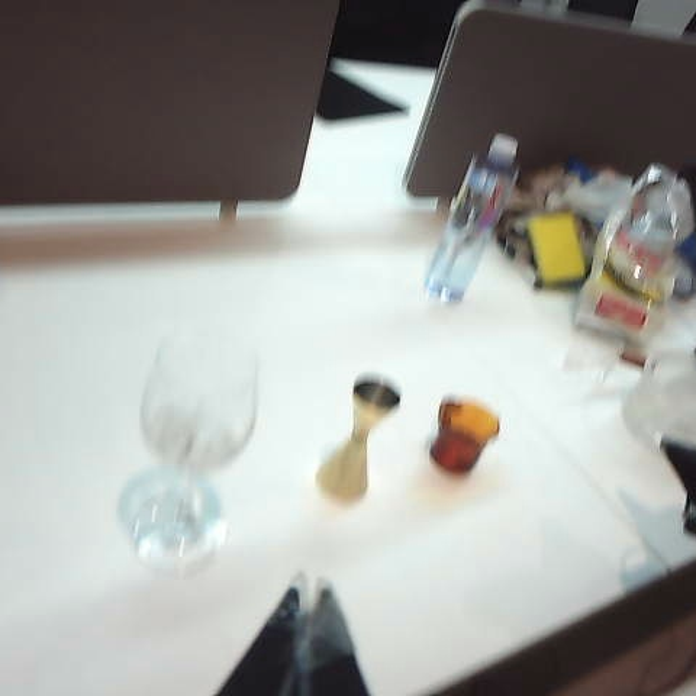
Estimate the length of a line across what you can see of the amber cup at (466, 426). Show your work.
True span ≈ 7.6 cm
Endpoints: (456, 473), (473, 401)
Span in the image = √((473 − 456)² + (473 − 401)²) = 74 px
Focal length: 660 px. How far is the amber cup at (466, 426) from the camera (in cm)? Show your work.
Distance = focal length × true span ÷ span in the image = 660 × 7.6 ÷ 74 = 67.8 cm
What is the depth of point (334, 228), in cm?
101.0
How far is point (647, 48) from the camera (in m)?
1.085
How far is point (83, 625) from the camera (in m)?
0.473
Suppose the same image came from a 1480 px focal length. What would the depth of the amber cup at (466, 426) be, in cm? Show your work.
Distance = focal length × true span ÷ span in the image = 1480 × 7.6 ÷ 74 = 152.0 cm
